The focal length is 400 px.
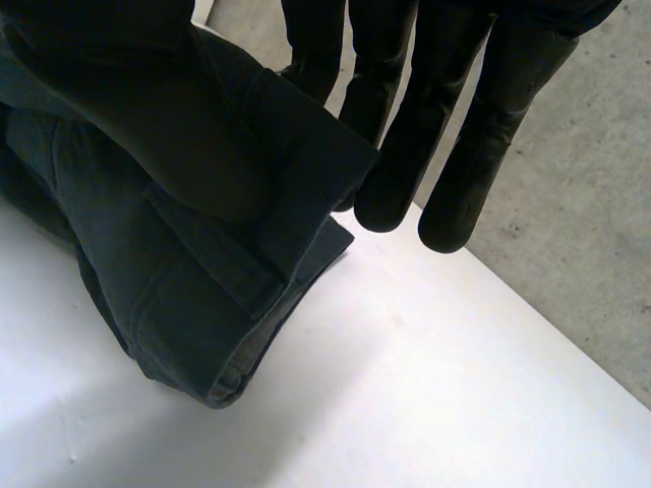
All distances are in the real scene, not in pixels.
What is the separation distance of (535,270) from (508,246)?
0.181 feet

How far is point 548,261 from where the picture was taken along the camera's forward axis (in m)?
0.615

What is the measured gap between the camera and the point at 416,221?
24.88 inches

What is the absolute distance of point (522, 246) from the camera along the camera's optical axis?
63.2 cm

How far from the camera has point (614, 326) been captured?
58.2 centimetres

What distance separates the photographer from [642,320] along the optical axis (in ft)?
1.846

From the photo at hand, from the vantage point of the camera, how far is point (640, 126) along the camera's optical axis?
1.734ft

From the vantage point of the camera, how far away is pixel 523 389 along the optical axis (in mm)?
435

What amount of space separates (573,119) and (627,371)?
37.7 cm

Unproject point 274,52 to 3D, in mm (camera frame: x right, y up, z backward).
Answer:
(-98, 388, -822)

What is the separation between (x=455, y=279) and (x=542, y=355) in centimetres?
14.8

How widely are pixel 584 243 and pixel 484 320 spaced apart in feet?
0.716

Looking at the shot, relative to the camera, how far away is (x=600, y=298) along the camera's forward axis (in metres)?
0.586

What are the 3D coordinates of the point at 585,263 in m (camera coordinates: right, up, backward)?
(0.390, -0.034, -0.589)

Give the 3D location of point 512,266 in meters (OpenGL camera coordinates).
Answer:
(0.307, -0.042, -0.644)

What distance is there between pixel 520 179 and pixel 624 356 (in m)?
0.300

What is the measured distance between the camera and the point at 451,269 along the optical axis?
1.867ft

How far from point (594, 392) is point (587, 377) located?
0.090 ft

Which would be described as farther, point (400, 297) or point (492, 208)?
point (492, 208)
